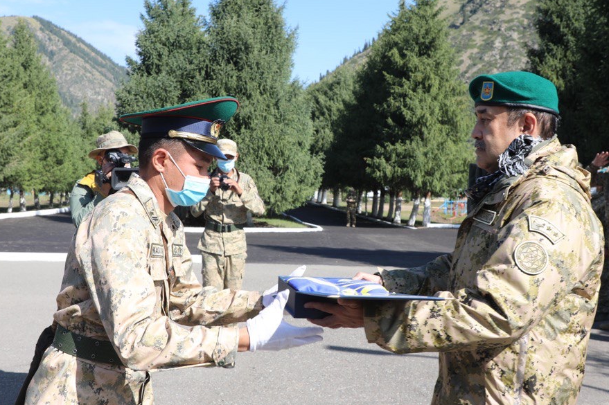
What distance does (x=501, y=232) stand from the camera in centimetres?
214

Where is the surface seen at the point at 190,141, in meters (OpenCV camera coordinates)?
(-0.47, -0.25, 2.58)

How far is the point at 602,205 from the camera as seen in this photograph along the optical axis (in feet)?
30.9

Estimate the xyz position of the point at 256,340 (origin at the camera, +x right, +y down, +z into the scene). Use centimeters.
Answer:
(-17, 50, 228)

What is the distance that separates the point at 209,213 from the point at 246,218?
0.43 metres

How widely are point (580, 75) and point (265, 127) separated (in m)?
14.4

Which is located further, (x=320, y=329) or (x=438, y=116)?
(x=438, y=116)

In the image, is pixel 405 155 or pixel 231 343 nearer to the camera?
pixel 231 343

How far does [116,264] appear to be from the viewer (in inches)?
83.1

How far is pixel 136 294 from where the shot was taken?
2082mm

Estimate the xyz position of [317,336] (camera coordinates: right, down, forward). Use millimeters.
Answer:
(49, 509, 2417)

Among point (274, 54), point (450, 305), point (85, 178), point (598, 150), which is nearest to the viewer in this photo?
point (450, 305)

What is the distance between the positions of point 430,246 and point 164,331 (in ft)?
61.6

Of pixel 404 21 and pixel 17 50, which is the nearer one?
pixel 404 21

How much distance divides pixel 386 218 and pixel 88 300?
116 feet

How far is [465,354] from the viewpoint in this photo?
89.5 inches

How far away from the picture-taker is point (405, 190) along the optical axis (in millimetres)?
32275

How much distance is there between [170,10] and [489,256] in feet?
100

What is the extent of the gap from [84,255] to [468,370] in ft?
4.60

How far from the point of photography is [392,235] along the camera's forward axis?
2473 cm

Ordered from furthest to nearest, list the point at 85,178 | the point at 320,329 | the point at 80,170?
the point at 80,170 → the point at 85,178 → the point at 320,329

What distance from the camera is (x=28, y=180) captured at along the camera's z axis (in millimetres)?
34874

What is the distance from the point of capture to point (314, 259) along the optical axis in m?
15.8
